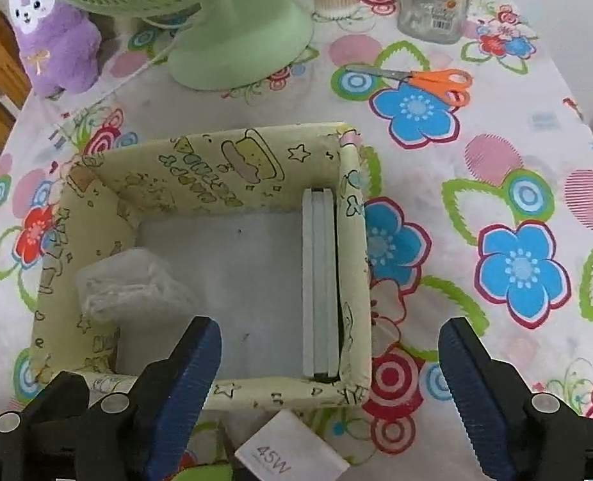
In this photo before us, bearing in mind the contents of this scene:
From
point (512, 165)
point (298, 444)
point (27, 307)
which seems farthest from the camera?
point (27, 307)

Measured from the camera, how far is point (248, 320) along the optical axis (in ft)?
0.906

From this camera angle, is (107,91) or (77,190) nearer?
(77,190)

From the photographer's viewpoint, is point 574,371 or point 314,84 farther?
point 314,84

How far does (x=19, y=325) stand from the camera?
0.316m

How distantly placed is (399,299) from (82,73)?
46.0cm

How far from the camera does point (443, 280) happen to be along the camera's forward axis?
26.9 centimetres

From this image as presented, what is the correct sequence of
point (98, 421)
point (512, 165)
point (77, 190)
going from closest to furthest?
point (98, 421) → point (77, 190) → point (512, 165)

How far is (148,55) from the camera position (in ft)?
1.459

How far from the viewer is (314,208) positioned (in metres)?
0.253

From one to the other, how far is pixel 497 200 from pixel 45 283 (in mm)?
333

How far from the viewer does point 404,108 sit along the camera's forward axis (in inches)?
13.33

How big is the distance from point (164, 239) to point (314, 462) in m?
0.204

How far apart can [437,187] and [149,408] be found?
277 millimetres

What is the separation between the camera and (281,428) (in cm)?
22.3

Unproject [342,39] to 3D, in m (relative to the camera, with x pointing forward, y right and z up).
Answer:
(0.392, 0.047, 0.220)

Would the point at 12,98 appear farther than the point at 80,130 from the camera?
Yes

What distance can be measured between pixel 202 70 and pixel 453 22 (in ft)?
0.888

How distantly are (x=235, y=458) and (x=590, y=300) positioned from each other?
28.3 cm

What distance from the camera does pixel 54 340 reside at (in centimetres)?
20.8

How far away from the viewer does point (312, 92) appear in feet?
1.194

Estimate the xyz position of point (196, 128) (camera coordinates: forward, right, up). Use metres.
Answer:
(0.370, -0.100, 0.109)

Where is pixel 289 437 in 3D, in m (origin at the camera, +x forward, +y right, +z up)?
(0.220, -0.006, -0.120)
